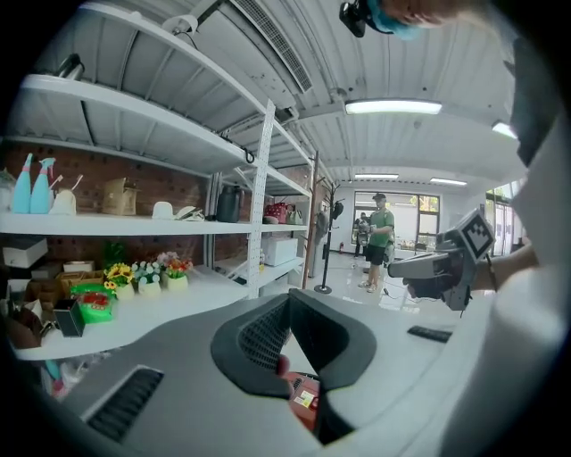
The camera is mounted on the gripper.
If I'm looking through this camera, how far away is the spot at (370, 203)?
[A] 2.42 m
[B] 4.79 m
B
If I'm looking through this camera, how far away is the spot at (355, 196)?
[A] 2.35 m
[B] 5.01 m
B
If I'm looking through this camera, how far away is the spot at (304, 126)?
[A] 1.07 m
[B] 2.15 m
B
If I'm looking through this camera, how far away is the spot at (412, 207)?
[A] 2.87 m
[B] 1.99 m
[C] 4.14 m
C
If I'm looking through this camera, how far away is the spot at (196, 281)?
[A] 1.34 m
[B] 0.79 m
B
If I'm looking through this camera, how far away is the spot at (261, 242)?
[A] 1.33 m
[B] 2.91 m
A
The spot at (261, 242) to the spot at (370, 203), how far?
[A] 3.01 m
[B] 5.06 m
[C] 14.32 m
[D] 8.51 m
B
